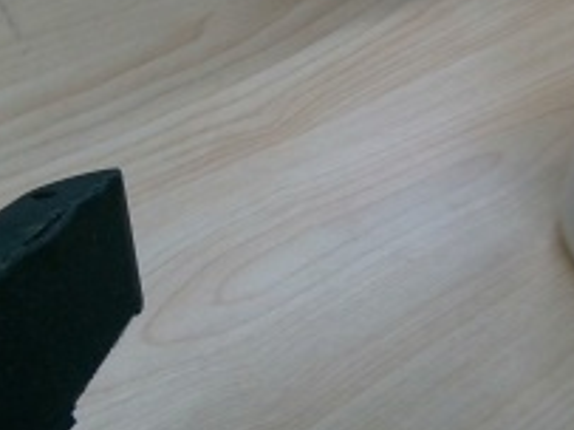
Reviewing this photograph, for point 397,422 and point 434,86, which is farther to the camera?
point 434,86

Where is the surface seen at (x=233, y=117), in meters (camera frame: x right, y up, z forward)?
(-0.019, 0.036, 0.230)

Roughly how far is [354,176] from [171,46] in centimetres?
10.4

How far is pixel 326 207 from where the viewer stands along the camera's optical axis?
199mm

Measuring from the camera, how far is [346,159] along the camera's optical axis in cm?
21.0

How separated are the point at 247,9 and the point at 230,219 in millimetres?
113

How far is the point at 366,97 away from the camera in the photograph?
228mm

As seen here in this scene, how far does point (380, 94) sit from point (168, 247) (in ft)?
0.311

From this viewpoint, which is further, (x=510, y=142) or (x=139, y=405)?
(x=510, y=142)

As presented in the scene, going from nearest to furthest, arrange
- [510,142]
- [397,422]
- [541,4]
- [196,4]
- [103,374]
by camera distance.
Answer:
[397,422] → [103,374] → [510,142] → [541,4] → [196,4]

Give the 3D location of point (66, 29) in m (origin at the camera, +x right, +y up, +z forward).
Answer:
(-0.090, 0.077, 0.273)

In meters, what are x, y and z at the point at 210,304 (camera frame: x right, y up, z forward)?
(-0.021, -0.025, 0.183)

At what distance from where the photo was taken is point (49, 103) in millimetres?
245

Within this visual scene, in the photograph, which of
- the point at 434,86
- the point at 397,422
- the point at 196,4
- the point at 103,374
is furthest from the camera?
the point at 196,4

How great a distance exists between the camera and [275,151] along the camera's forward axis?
0.711 ft

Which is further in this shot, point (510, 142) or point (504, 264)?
point (510, 142)

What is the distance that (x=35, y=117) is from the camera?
24.1 cm

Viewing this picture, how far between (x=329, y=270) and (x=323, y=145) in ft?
0.169

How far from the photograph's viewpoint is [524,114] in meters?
0.214

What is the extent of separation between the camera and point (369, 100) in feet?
0.747

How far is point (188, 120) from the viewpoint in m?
0.232

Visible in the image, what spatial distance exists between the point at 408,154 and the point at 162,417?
0.367ft

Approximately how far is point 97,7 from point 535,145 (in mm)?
196
